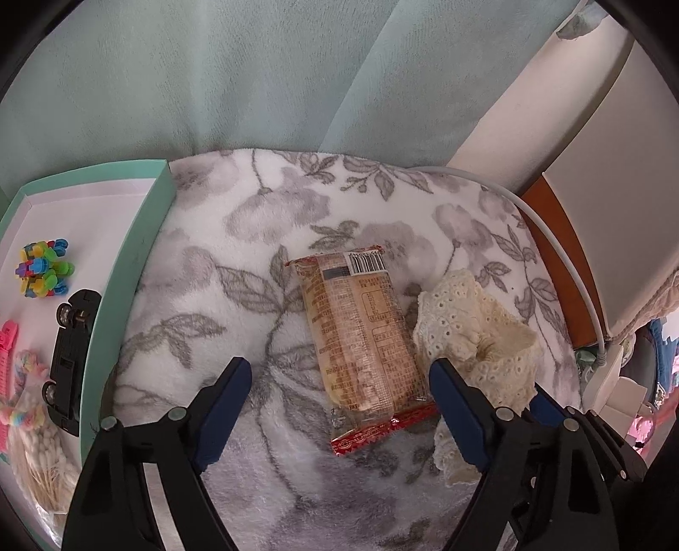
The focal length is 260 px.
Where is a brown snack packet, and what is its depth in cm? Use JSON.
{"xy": [376, 387], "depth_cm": 10.6}
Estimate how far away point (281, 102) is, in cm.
14.5
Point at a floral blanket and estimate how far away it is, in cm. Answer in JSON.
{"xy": [217, 295], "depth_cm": 13.1}
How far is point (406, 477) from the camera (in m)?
0.11
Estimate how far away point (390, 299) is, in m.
0.12
